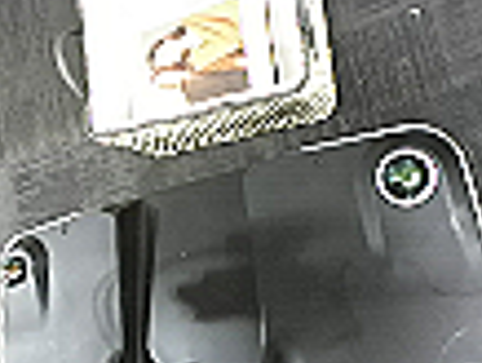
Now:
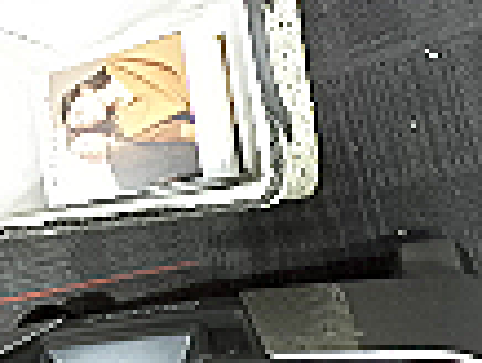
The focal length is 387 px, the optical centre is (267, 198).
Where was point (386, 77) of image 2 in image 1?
[384, 30]
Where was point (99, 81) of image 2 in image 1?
[176, 35]
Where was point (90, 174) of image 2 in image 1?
[168, 99]
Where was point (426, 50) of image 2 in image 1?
[412, 10]
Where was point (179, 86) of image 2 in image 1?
[235, 33]
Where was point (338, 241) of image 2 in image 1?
hidden
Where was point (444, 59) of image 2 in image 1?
[425, 15]
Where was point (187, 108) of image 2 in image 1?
[241, 45]
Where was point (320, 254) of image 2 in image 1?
hidden
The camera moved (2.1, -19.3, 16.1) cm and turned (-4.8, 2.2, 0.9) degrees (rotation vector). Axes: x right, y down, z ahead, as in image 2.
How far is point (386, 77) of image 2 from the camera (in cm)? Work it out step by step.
In image 1: (384, 30)
Lens distortion: small
Without the rotation = (384, 30) rotated by (4.8, -2.2, -0.9) degrees = (369, -10)
Shift in y = -10 - 77 = -87 px
Pixels from centre = -10 - 198 = -208 px
Depth = (focal length · move down - pixels from centre · move ahead) / shift = (387 · (-19.3) - (-208) · 16.1) / (-87) = (-7469.1 - (-3348.8)) / (-87) = -4120.3 / (-87) = 47.4 cm
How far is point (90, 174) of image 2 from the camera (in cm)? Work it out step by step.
In image 1: (168, 99)
Lens distortion: small
Without the rotation = (168, 99) rotated by (4.8, -2.2, -0.9) degrees = (147, 64)
Shift in y = 64 - 174 = -110 px
Pixels from centre = 64 - 198 = -134 px
Depth = (focal length · move down - pixels from centre · move ahead) / shift = (387 · (-19.3) - (-134) · 16.1) / (-110) = (-7469.1 - (-2157.4)) / (-110) = -5311.7 / (-110) = 48.3 cm
